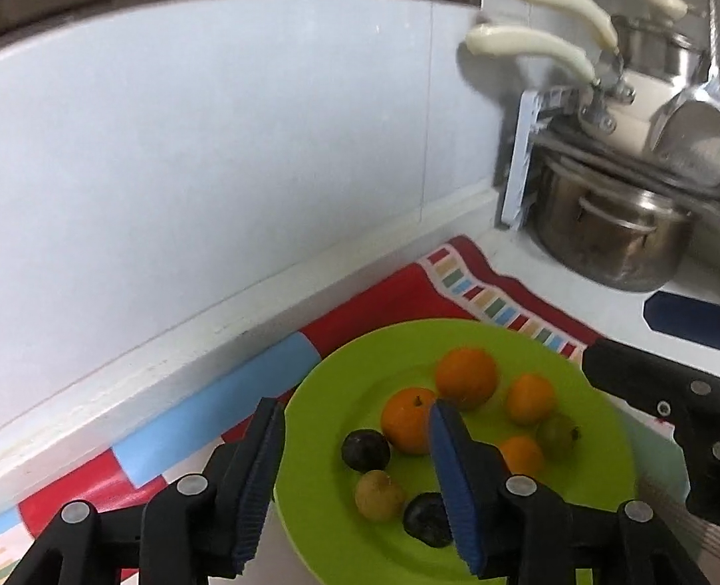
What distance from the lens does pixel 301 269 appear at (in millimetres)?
296

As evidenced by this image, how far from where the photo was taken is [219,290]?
255mm

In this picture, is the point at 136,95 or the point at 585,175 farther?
the point at 585,175

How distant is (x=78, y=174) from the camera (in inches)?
6.19

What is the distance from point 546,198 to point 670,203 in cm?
13.8

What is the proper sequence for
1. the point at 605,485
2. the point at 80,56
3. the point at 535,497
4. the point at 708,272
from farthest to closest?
the point at 708,272 → the point at 605,485 → the point at 80,56 → the point at 535,497

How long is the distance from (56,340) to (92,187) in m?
0.09

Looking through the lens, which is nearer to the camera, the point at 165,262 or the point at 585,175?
the point at 165,262

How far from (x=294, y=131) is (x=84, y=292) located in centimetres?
15.6

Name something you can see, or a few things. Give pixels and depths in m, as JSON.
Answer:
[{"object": "pale wall tiles", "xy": [127, 172], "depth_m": 0.177}]

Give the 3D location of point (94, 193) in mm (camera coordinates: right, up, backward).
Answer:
(-132, 50, -168)

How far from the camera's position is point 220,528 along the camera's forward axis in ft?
0.22

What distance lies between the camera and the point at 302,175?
10.25 inches

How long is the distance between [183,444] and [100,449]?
58 mm

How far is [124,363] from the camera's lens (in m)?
0.22

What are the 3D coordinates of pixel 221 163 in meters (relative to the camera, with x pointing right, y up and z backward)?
(-0.078, 0.074, -0.214)

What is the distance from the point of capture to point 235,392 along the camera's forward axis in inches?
10.18

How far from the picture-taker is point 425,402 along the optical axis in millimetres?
223
